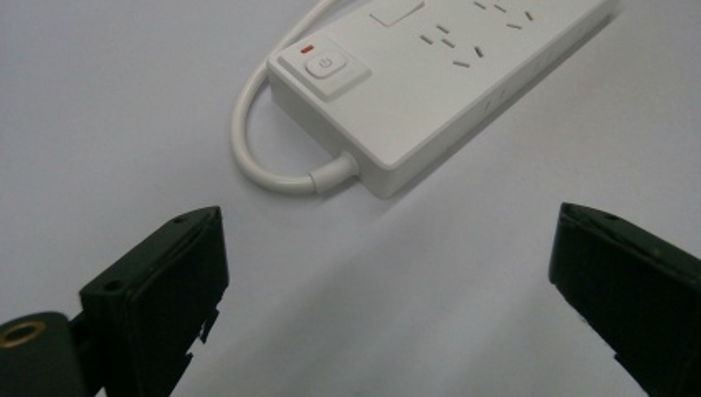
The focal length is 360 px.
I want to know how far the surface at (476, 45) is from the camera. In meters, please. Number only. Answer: 0.180
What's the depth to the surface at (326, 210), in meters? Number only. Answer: 0.162
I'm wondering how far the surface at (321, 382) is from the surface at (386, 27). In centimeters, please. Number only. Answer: 16.7
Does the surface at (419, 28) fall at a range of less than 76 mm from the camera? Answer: No
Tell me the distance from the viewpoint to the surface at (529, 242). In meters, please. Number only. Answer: 0.157
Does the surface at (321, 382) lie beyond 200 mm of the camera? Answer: No
